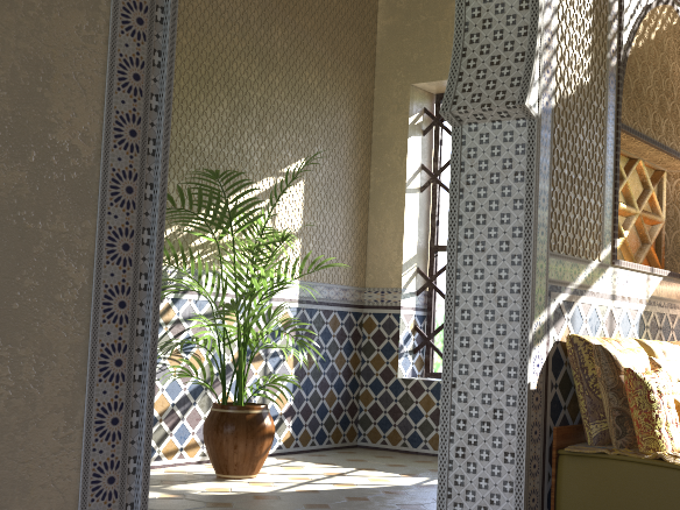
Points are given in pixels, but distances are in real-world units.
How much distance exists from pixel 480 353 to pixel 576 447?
3.16 feet

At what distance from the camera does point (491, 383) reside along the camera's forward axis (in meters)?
7.25

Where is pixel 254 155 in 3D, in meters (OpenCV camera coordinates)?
(-1.02, -1.19, 12.46)

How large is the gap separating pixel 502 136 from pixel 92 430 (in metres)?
4.18

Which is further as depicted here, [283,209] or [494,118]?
[283,209]

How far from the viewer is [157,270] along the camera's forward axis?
14.4 feet

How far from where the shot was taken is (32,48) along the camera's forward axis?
13.0 feet

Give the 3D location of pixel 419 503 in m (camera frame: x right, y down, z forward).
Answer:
(0.73, 2.28, 9.41)

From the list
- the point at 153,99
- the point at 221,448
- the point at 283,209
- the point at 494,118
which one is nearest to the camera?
the point at 153,99

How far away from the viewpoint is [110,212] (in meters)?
4.24

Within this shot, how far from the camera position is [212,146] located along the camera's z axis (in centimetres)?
1191

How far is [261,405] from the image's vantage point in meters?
11.0

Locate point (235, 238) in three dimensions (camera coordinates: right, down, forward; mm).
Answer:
(-1181, -191, 11846)

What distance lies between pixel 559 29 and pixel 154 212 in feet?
14.0

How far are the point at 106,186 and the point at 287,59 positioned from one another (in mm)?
9003

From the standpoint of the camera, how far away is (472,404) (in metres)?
7.33

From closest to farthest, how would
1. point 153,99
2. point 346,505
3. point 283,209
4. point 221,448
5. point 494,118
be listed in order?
point 153,99, point 494,118, point 346,505, point 221,448, point 283,209

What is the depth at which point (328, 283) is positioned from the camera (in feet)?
44.6

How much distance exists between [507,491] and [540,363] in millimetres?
933

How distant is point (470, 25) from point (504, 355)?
8.05 feet

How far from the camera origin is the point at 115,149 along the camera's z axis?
4262 mm

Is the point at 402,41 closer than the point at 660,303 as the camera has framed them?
No
